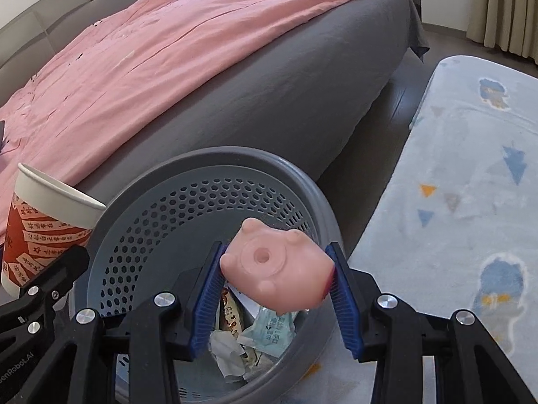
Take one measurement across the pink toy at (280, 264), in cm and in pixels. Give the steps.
Actual span ≈ 3.3 cm
Opposite edges: (257, 303), (301, 231)
Span in pixels = √((301 − 257)² + (303 − 231)²) = 84 px
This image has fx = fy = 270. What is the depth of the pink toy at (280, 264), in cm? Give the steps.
Distance = focal length × actual span / span in pixels = 270 × 3.3 / 84 = 10.6 cm
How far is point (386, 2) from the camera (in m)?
0.669
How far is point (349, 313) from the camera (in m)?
0.078
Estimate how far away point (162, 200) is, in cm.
31.2
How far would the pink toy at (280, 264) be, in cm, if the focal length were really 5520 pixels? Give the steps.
Distance = focal length × actual span / span in pixels = 5520 × 3.3 / 84 = 216.9 cm
